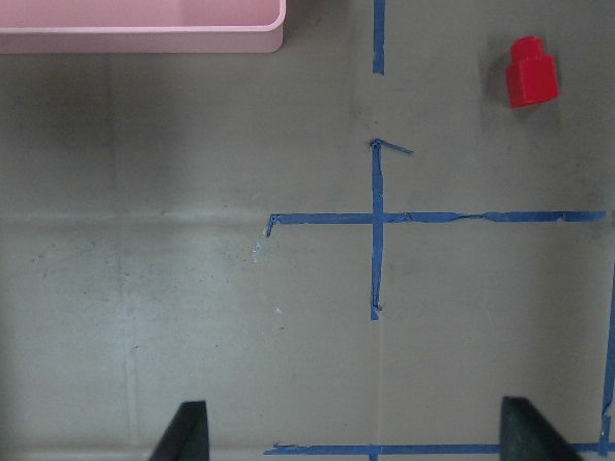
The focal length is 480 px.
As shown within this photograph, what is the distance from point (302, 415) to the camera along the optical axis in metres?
0.490

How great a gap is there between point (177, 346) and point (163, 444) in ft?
1.253

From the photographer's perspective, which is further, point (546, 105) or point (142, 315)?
point (142, 315)

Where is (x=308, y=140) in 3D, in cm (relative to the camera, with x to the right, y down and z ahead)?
(0.1, -8.5, 45.4)

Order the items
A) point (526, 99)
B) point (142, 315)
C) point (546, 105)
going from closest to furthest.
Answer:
point (526, 99) → point (546, 105) → point (142, 315)

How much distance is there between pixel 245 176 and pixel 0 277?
264mm

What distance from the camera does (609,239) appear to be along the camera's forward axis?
459 millimetres

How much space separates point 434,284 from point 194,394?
26.7 centimetres

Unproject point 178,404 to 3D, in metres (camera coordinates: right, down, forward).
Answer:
(-0.132, 0.178, 0.491)

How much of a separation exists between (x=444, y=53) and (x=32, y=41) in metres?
0.354

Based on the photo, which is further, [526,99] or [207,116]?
[207,116]

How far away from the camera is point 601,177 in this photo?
1.484 ft

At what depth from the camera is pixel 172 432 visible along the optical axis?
0.125 m

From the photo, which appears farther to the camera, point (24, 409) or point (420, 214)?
point (24, 409)

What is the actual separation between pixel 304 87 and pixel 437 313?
254 millimetres

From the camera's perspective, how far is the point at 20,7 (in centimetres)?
44.2

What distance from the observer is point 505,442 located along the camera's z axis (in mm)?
140

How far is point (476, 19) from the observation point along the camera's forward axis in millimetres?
436

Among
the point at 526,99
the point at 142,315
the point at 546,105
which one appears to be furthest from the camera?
the point at 142,315

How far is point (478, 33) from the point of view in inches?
17.25

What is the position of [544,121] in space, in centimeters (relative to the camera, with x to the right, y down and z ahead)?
(22.4, -10.3, 44.7)

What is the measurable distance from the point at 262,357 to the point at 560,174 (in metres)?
0.342

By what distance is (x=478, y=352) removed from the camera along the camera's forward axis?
47.7 centimetres
